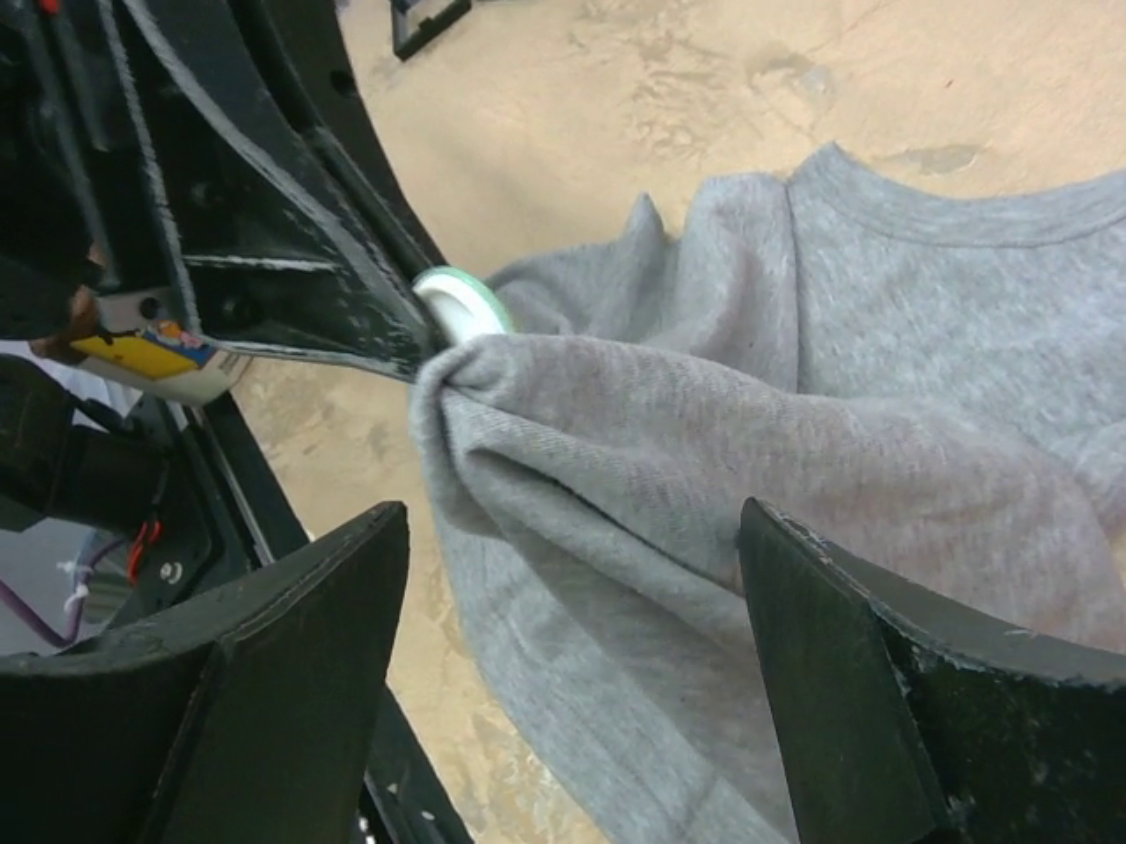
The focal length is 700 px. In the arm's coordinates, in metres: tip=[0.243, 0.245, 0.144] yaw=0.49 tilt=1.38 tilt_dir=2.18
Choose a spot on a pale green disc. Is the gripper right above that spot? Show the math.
Pale green disc: pixel (461, 299)
Spot straight below the gripper: (570, 516)
Offset right in the image ≈ -0.006 m
Offset up in the image ≈ 0.038 m
Image right, in the arm's axes = (cos(yaw), sin(yaw)) = (cos(0.49), sin(0.49)) = (0.882, 0.471)
Image up, in the arm's axes = (-sin(yaw), cos(yaw)) = (-0.471, 0.882)
Move = offset right × image right + offset up × image up = -0.006 × (0.882, 0.471) + 0.038 × (-0.471, 0.882) = (-0.023, 0.031) m
New position = tip + move = (0.243, 0.245) + (-0.023, 0.031) = (0.220, 0.276) m
Length of the move = √((-0.023)² + 0.031²) = 0.039 m
Lined up (within 0.02 m)? 0.039 ≥ 0.02, so no
